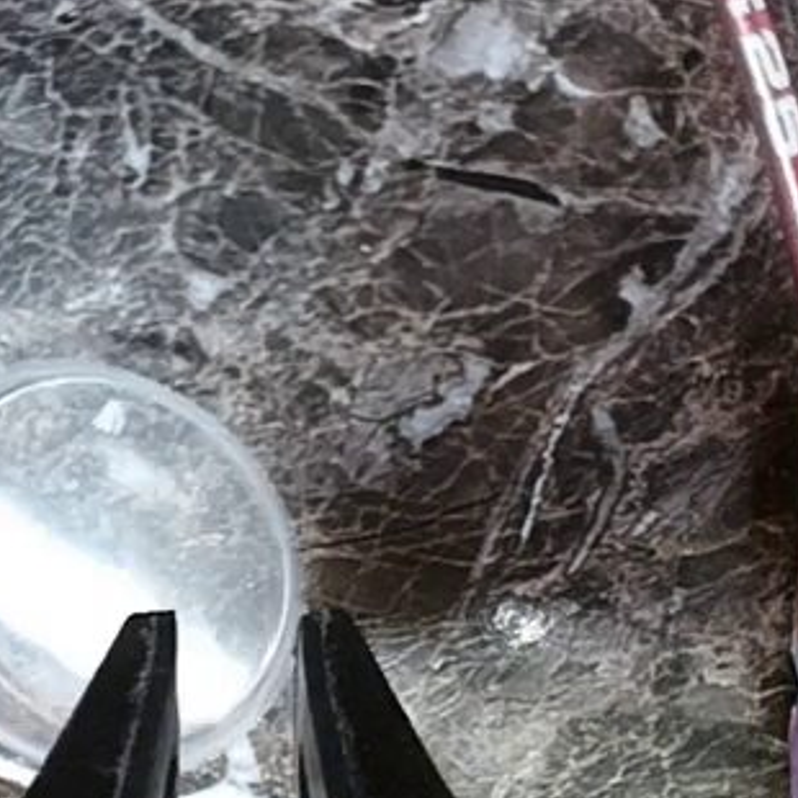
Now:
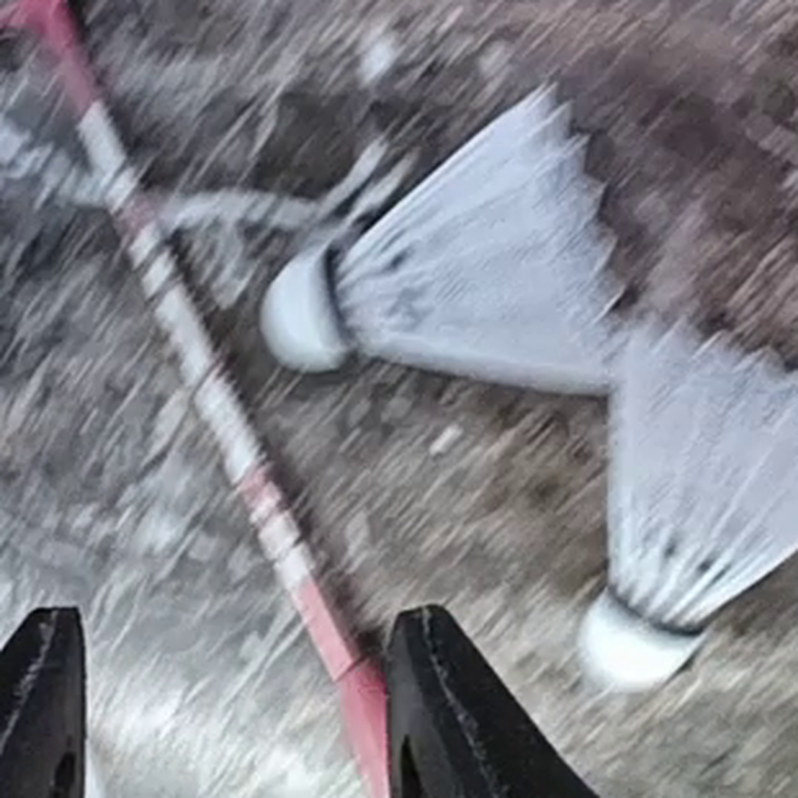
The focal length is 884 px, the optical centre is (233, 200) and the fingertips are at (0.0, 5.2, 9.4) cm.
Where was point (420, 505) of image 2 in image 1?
out of view
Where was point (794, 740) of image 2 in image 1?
out of view
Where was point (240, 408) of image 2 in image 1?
out of view
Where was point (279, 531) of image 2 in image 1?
[758, 56]
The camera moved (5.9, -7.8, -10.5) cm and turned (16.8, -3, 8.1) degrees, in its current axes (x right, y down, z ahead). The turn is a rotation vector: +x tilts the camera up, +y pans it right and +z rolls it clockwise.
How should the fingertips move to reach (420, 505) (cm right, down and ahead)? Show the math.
Match in image 1: out of view, so can't triangulate
Estimated depth ≈ 20.3 cm
Right of the camera ≈ 4.6 cm
Down from the camera ≈ 7.4 cm
From the fingertips = (right, down, depth) - fingertips = (4.6, 7.4, 20.3) - (0.0, 5.2, 9.4) = (4.6, 2.2, 10.9) cm
If I closed now, would that point be between the fingertips? no
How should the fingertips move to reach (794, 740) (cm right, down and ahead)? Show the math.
Match in image 1: out of view, so can't triangulate
Estimated depth ≈ 16.2 cm
Right of the camera ≈ 14.1 cm
Down from the camera ≈ 13.6 cm
From the fingertips = (right, down, depth) - fingertips = (14.1, 13.6, 16.2) - (0.0, 5.2, 9.4) = (14.1, 8.4, 6.8) cm
If I closed now, would that point be between the fingertips? no
